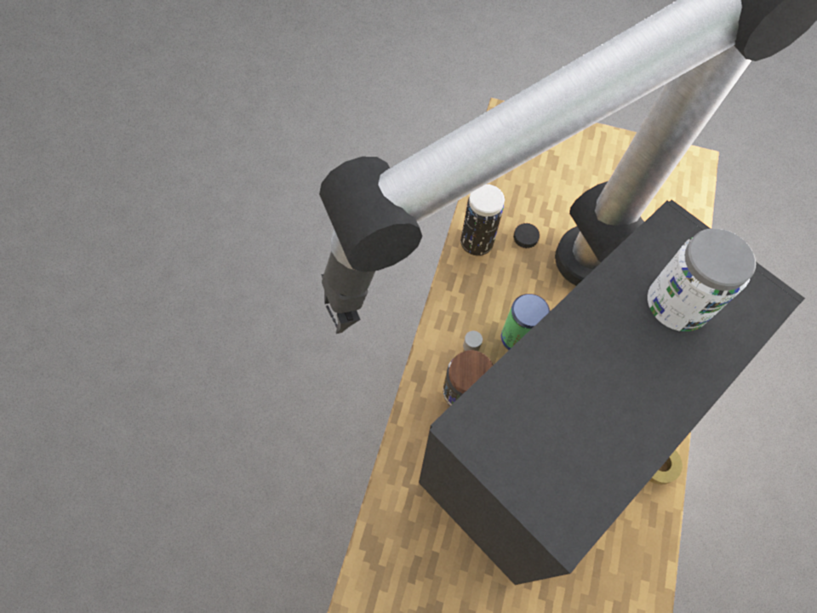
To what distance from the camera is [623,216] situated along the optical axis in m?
1.043

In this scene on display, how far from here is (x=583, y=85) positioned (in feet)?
2.364

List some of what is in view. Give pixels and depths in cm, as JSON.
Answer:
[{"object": "cylinder", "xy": [472, 340], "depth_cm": 112.9}, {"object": "cap", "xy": [526, 235], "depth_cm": 125.1}]

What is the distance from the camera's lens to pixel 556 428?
29.52 inches

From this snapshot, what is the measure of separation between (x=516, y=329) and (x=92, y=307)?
141.5cm

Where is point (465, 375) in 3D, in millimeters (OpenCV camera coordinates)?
(93, 111, 1024)

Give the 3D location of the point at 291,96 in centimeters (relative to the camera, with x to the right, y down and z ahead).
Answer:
(-42.6, -76.4, 229.5)

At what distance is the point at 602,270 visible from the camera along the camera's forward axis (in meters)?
0.846

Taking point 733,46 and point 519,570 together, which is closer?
point 733,46

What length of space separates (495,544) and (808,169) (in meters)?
2.008

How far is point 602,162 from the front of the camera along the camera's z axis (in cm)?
135.4

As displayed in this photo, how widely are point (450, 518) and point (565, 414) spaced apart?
0.367 m

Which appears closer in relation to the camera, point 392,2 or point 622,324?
point 622,324

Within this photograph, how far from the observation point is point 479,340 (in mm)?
1130

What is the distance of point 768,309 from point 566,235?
459mm

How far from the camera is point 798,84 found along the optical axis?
7.812ft

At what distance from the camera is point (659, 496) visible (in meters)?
1.051

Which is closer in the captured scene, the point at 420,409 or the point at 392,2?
the point at 420,409
